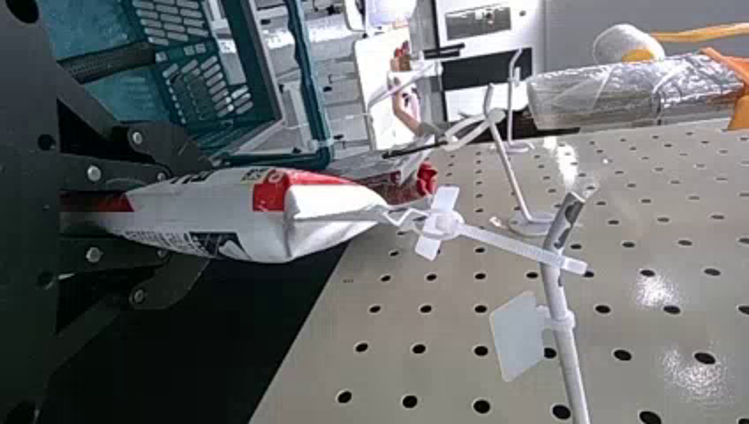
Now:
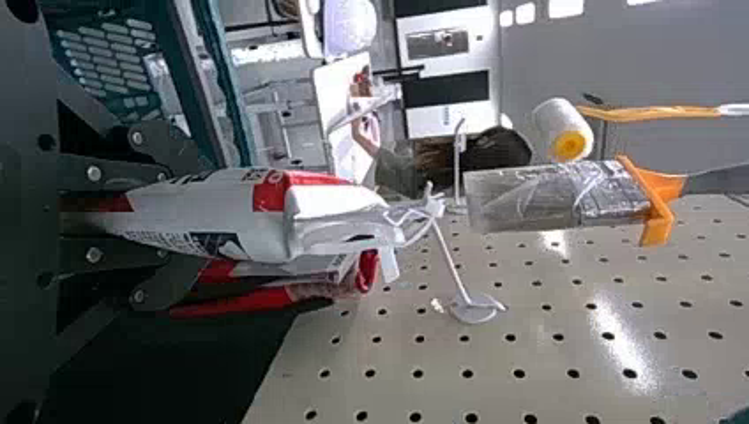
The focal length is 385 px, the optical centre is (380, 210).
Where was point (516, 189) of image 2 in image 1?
[586, 83]
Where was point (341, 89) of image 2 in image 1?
[382, 62]
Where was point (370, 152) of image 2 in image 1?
[410, 128]
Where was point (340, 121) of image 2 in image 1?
[380, 95]
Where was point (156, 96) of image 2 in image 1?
[213, 42]
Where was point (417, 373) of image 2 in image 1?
[479, 277]
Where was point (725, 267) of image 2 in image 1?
out of view
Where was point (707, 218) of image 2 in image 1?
out of view
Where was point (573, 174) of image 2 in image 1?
[651, 66]
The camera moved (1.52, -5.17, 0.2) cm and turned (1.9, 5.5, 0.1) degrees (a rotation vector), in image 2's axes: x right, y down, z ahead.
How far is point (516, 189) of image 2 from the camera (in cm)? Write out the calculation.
Same point in image 1: (586, 83)
Lens distortion: small
Corrected for the turn = (586, 83) rotated by (-1.9, -5.5, -0.1) degrees = (539, 102)
Disparity in y = 102 - 189 = -87 px
Pixels from centre = 102 - 210 = -108 px
Depth = (focal length * move down - pixels from centre * move ahead) / disparity = (385 * (-5.17) - (-108) * 0.2) / (-87) = (-1990.45 - (-21.6)) / (-87) = -1968.85 / (-87) = 22.6 cm
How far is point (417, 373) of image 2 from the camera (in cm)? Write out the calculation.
Same point in image 1: (479, 277)
Lens distortion: small
Corrected for the turn = (479, 277) rotated by (-1.9, -5.5, -0.1) degrees = (441, 289)
Disparity in y = 289 - 373 = -84 px
Pixels from centre = 289 - 210 = 79 px
Depth = (focal length * move down - pixels from centre * move ahead) / disparity = (385 * (-5.17) - 79 * 0.2) / (-84) = (-1990.45 - 15.8) / (-84) = -2006.25 / (-84) = 23.9 cm
